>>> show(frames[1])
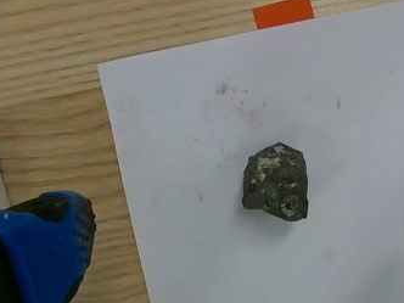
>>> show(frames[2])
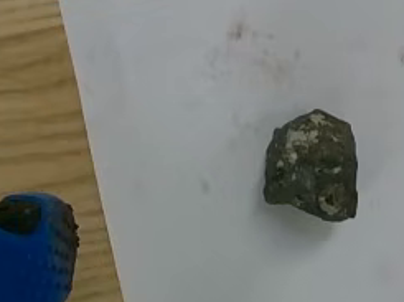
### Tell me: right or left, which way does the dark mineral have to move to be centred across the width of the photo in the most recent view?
left

